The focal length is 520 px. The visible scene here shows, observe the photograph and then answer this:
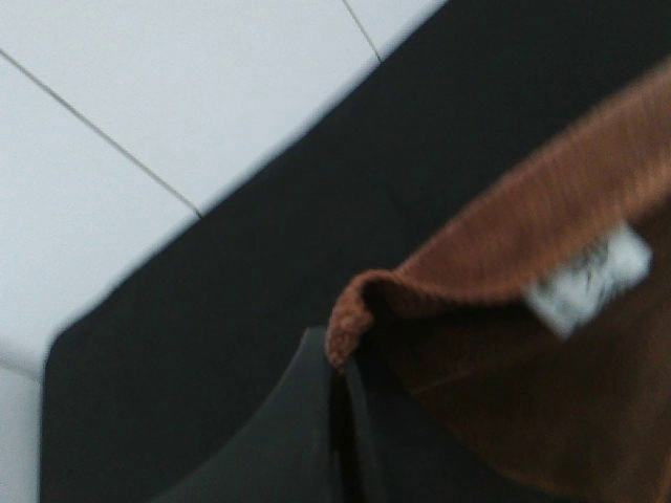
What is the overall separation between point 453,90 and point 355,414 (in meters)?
0.62

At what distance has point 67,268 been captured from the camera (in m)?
0.82

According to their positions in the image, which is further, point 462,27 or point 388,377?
point 462,27

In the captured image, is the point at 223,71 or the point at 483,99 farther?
the point at 223,71

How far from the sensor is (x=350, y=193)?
2.103ft

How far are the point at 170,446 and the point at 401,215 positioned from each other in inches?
13.77

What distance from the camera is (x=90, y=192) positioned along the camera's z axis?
782 mm

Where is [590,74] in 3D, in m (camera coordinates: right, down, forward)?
(0.268, -0.160, 0.544)

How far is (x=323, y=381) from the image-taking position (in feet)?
0.30

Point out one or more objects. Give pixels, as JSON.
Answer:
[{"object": "towel", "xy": [523, 315]}]

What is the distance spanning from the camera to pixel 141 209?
2.703 ft

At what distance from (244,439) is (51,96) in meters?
0.75

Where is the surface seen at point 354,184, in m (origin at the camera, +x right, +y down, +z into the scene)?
(0.027, -0.055, 0.647)

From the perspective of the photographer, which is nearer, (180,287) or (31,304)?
(180,287)

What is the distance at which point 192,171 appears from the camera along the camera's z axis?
816 millimetres

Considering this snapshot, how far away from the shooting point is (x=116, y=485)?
0.57m

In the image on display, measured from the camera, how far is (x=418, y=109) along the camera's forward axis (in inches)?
26.31

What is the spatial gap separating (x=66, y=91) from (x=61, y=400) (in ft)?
1.39
